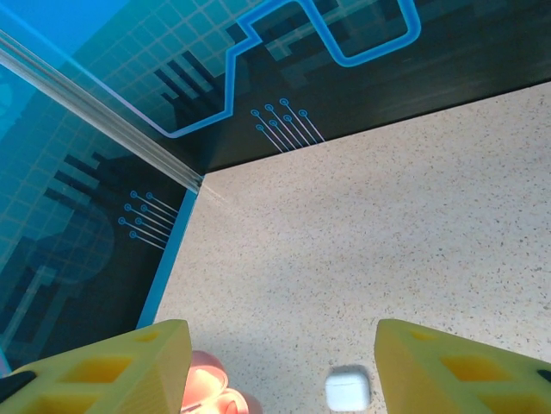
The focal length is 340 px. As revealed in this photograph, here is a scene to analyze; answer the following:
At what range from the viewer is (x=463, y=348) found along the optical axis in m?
0.071

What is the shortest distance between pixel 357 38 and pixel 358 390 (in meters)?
0.486

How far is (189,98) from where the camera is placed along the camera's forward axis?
27.26 inches

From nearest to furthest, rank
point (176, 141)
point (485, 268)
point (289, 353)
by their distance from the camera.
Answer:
point (485, 268)
point (289, 353)
point (176, 141)

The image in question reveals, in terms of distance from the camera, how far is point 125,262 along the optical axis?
31.65 inches

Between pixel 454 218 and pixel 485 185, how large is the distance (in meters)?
0.063

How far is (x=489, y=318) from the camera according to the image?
390mm

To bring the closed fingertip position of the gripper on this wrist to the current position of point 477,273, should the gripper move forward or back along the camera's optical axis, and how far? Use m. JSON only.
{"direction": "forward", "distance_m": 0.328}

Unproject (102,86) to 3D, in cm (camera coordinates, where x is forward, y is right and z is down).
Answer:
(72.1, -37.7, -26.7)

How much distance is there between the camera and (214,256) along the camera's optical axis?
73.9 centimetres

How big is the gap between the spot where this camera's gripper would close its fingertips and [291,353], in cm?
46.7

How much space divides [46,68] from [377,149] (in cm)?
69.1

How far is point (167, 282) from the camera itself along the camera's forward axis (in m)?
0.800

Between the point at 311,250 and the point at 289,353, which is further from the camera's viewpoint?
the point at 311,250

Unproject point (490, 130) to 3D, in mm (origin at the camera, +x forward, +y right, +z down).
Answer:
(500, 320, -119)

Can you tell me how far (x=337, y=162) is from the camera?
65.7 centimetres

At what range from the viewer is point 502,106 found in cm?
50.7

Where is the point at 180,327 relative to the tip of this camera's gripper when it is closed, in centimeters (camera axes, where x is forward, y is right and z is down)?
(-0.8, -2.6, -0.5)

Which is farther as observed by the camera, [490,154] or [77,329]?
[77,329]

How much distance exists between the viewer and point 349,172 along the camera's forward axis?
625mm

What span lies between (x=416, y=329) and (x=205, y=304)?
652mm

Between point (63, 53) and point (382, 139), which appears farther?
point (63, 53)

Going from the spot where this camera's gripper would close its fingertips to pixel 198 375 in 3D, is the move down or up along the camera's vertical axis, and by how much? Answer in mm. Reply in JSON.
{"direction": "down", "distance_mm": 29}

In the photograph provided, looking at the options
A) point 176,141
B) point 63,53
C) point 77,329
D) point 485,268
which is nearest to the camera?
point 485,268

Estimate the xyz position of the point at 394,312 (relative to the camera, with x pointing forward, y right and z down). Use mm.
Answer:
(458, 161, 139)

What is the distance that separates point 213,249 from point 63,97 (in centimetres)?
46.3

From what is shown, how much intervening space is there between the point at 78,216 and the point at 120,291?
7.70 inches
